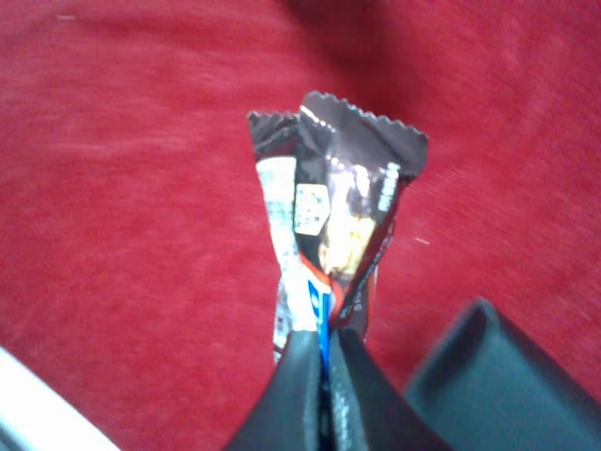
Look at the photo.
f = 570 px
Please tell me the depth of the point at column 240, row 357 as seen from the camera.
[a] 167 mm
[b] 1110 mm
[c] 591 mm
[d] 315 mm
d
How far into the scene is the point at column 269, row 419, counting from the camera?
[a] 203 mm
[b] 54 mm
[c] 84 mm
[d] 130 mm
c
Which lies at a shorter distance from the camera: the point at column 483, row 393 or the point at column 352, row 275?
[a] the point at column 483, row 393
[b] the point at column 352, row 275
b
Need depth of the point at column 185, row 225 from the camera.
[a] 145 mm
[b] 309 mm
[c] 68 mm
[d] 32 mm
b
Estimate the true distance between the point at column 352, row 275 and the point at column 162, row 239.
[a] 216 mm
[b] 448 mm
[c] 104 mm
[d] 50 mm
a
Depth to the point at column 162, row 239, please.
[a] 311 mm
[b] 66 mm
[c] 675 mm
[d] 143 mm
a
